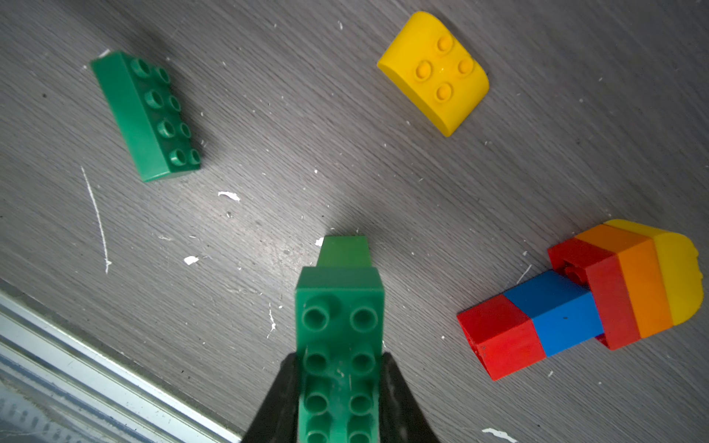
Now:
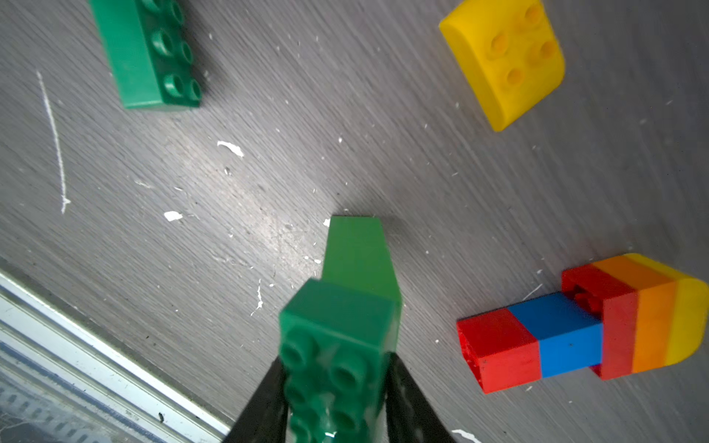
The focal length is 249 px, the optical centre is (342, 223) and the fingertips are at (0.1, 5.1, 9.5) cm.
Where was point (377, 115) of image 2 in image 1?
[343, 145]
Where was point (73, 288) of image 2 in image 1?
[119, 335]
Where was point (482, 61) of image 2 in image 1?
[413, 85]
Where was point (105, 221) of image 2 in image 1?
[138, 274]
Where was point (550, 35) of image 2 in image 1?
[464, 54]
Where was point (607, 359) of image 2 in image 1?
[608, 327]
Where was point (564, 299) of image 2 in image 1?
[556, 276]
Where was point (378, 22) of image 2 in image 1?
[327, 74]
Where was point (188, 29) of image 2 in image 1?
[185, 112]
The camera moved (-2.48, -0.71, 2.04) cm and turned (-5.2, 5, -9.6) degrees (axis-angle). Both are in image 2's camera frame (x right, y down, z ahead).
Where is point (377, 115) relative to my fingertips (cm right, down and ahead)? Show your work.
Match in image 1: (343, 145)
Lens distortion: small
With the camera's turn undone = (343, 145) rotated by (5.2, -5, 9.6) degrees = (336, 119)
Parallax in x = 336 - 377 = -41 px
Pixels from centre = 336 - 342 = -6 px
Depth = (focal length * move right - pixels from centre * move ahead) / parallax = (249 * (-2.48) - (-6) * 2.04) / (-41) = (-617.52 - (-12.24)) / (-41) = -605.28 / (-41) = 14.8 cm
Right of the camera: about 2.1 cm
Down from the camera: about -6.0 cm
Offset = (right, down, depth) - fingertips = (2.1, -6.0, 14.8) - (0.1, 5.1, 9.5) = (2.0, -11.1, 5.3) cm
Would the fingertips close on that exact spot? no
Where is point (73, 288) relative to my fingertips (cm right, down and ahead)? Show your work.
Match in image 1: (119, 335)
Lens distortion: small, but non-square pixels can throw off triangulation
Estimated depth: about 18.1 cm
Right of the camera: about -19.7 cm
Down from the camera: about 4.4 cm
Offset = (right, down, depth) - fingertips = (-19.7, 4.4, 18.1) - (0.1, 5.1, 9.5) = (-19.8, -0.7, 8.6) cm
Would the fingertips close on that exact spot? no
